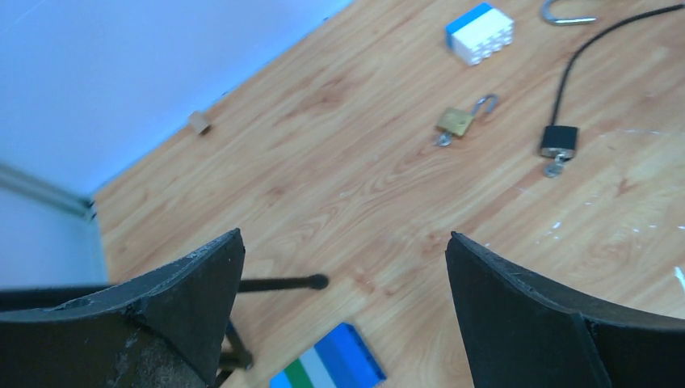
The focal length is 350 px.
Relative to the end effector, the white-and-blue brick falls on the right.
Measured at the fingertips, my distance to the small padlock at pixel x=560, y=137 is 32.6 cm.
The white-and-blue brick lies ahead of the gripper tips, along the gripper axis, by 36.7 cm.
